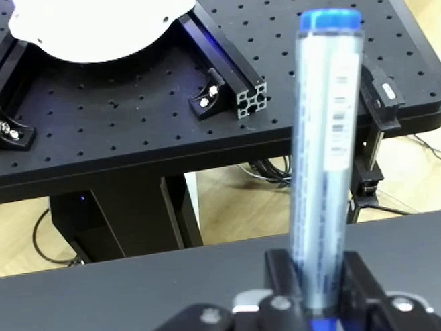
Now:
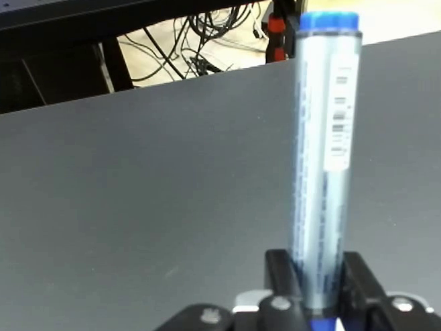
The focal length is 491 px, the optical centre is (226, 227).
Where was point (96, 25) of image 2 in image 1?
[164, 171]
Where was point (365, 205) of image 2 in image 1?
out of view
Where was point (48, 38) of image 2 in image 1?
[116, 180]
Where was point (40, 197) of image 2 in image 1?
out of view
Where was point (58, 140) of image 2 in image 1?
[126, 303]
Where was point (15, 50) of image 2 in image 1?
[84, 189]
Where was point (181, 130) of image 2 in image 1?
hidden
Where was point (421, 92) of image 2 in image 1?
out of view
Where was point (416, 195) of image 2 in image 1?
out of view
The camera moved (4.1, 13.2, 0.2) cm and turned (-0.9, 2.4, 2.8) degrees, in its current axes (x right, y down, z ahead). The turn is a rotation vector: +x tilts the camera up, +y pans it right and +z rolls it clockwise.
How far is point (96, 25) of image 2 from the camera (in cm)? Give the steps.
Same point in image 1: (164, 171)
Lens distortion: small
With the camera's turn undone = (164, 171) rotated by (0.9, -2.4, -2.8) degrees = (140, 166)
Parallax in y = 166 − 25 = 141 px
Pixels from centre = 166 − 227 = -61 px
Depth = (focal length × move down − pixels from centre × move ahead) / parallax = (491 × 13.2 − (-61) × 0.2) / 141 = (6481.2 − (-12.2)) / 141 = 6493.4 / 141 = 46.1 cm
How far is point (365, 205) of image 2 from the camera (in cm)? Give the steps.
Same point in image 1: out of view, so can't triangulate
Depth by eye ≈ 35.1 cm
